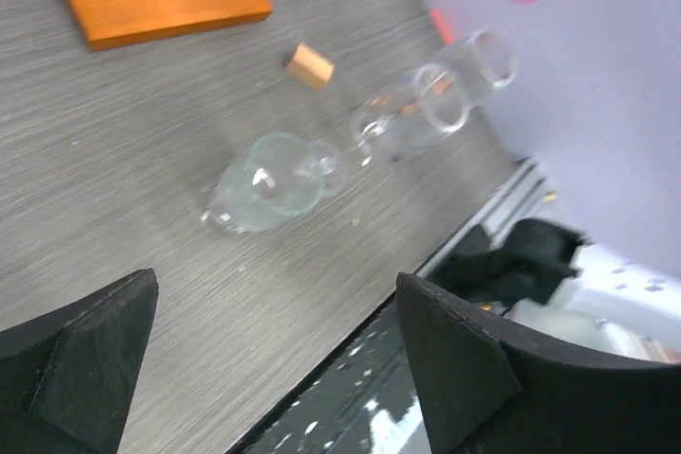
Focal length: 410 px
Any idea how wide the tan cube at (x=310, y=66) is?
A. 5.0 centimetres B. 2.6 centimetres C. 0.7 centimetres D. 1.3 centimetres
A.
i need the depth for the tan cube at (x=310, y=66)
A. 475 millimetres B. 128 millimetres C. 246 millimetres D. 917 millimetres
A.
